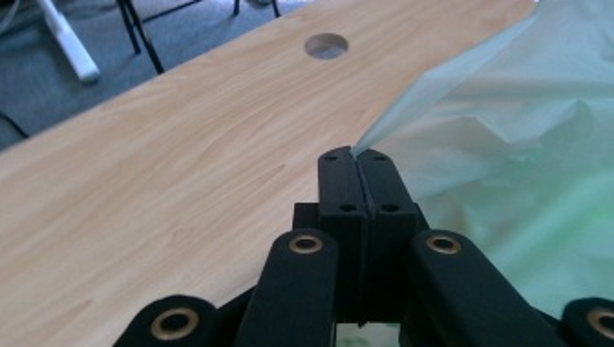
1. Quick check: how far is pixel 159,190 from pixel 209,46? Measure in m. Answer in JSON.
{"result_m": 1.275}
2. Quick check: how far is pixel 293,50 from pixel 97,97? Measure in m. Answer in JSON.
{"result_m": 1.164}
3. Quick check: how far is pixel 121,178 from pixel 70,231? Measure in m. Answer in JSON.
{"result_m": 0.058}
